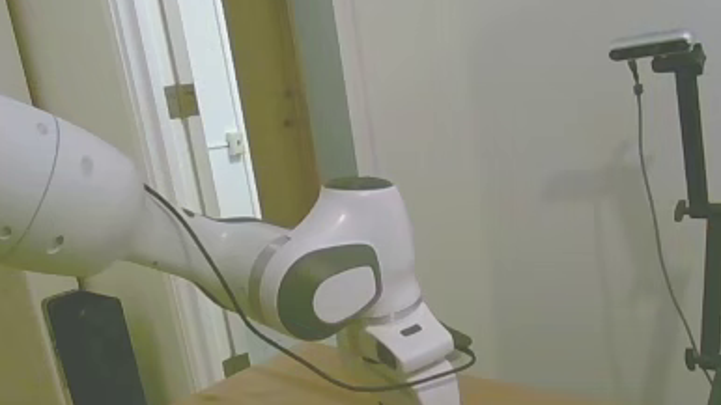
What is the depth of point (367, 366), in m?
0.809
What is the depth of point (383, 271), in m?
0.707
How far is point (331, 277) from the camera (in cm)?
64.6
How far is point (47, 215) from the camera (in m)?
0.471
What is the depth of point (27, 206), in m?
0.460
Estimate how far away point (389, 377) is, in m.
0.774
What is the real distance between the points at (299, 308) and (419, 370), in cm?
14.4
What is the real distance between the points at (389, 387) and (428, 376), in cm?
7.7
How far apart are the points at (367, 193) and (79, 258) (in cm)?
26.7
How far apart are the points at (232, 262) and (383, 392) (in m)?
0.221
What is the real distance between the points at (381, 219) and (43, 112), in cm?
30.5
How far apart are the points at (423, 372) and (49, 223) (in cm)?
36.7
